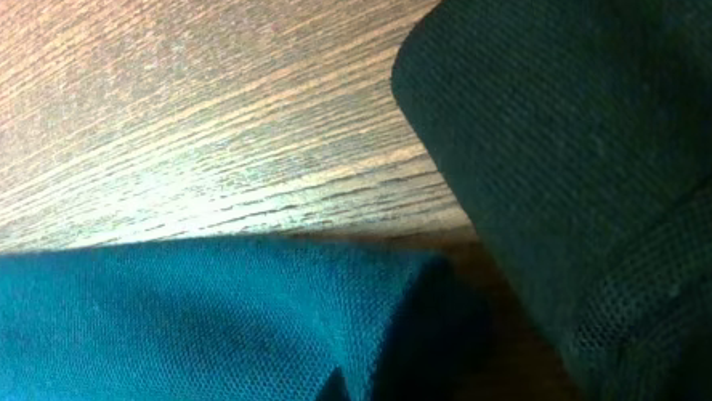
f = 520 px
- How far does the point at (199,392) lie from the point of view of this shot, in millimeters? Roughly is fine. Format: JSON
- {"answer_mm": 130}
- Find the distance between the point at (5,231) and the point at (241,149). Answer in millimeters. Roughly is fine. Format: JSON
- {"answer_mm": 112}
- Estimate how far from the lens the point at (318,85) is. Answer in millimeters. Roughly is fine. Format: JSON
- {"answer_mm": 124}
